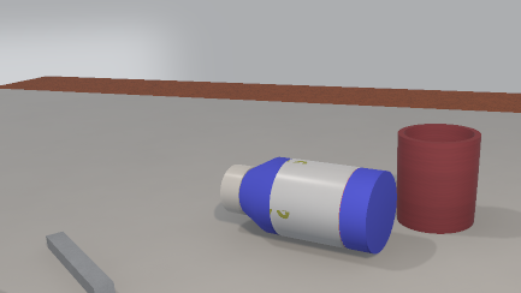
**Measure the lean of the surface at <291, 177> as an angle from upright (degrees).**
roughly 53°

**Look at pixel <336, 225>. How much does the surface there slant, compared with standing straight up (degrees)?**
roughly 4°

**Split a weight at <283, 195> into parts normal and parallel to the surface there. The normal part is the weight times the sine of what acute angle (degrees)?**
roughly 25°

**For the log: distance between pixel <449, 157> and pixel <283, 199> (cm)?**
roughly 10 centimetres

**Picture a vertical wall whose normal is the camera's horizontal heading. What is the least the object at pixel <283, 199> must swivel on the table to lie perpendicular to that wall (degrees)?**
roughly 56°

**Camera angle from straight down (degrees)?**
roughly 75°

